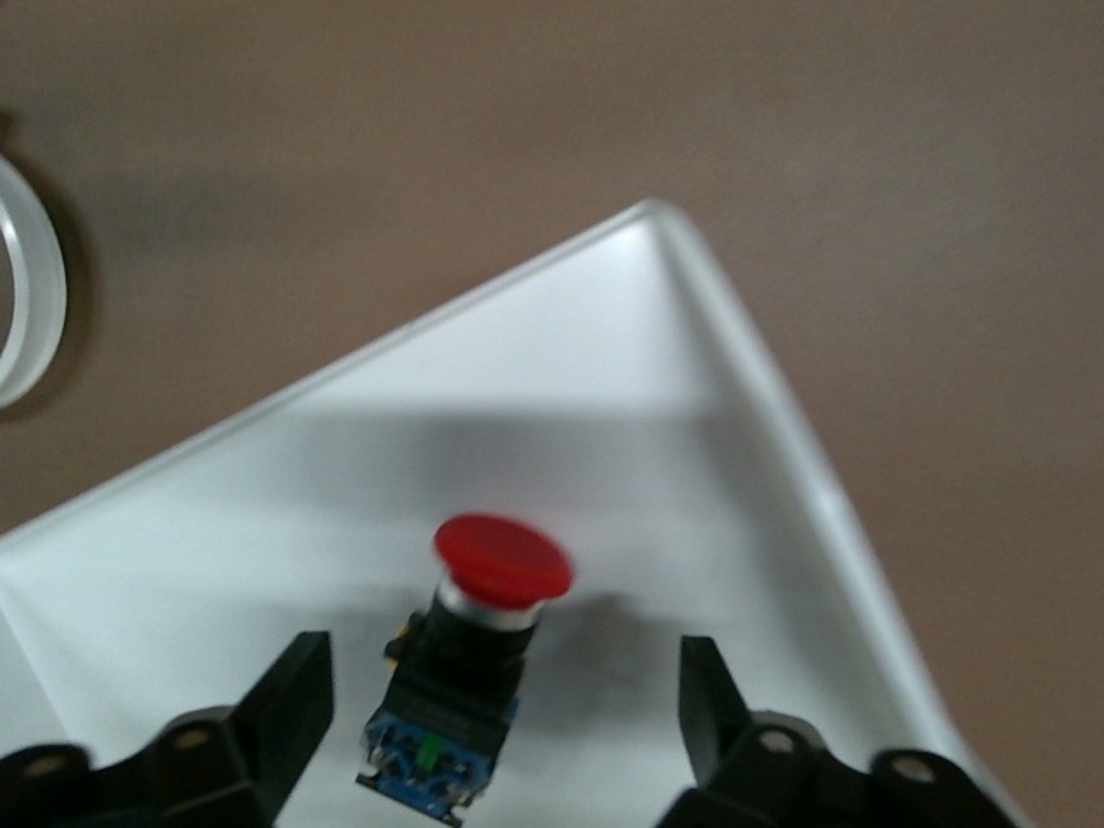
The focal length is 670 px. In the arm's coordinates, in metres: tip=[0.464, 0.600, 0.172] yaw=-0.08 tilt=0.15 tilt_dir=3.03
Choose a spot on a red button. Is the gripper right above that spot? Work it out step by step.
Red button: at (511, 568)
Spot straight below the gripper: (524, 632)
Gap right in the image ≈ -0.005 m
Gap up in the image ≈ 0.016 m
Image right, in the arm's axes = (cos(yaw), sin(yaw)) = (cos(-0.08), sin(-0.08)) = (0.997, -0.080)
Image up, in the arm's axes = (-sin(yaw), cos(yaw)) = (0.080, 0.997)
Move = gap right × image right + gap up × image up = -0.005 × (0.997, -0.080) + 0.016 × (0.080, 0.997) = (-0.004, 0.016) m
Goal = tip + move = (0.464, 0.600) + (-0.004, 0.016) = (0.460, 0.616) m
Length of the move = √((-0.004)² + 0.016²) = 0.016 m
Lined up (within 0.02 m)? 0.016 < 0.02, so yes
